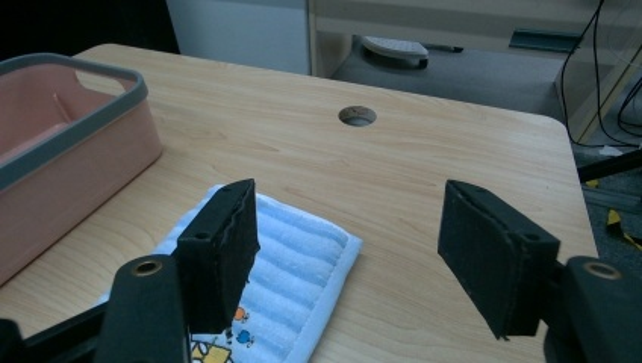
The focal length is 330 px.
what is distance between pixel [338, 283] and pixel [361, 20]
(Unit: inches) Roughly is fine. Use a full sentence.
Between pixel [338, 283] and pixel [361, 20], the distance is 53 inches.

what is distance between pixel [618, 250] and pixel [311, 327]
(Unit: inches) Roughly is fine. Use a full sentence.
Between pixel [618, 250] and pixel [311, 327], the distance is 46 inches.

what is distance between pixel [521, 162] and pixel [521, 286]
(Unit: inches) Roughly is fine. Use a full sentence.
Between pixel [521, 162] and pixel [521, 286], the distance is 13 inches.

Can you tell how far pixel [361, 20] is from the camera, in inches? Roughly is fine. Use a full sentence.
Pixel [361, 20] is at a depth of 53 inches.

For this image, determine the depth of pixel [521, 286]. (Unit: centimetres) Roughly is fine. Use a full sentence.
Along the camera's viewing axis, pixel [521, 286] is 7 centimetres out.

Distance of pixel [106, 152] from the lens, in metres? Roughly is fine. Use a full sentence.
Pixel [106, 152] lies at roughly 0.30 metres from the camera.

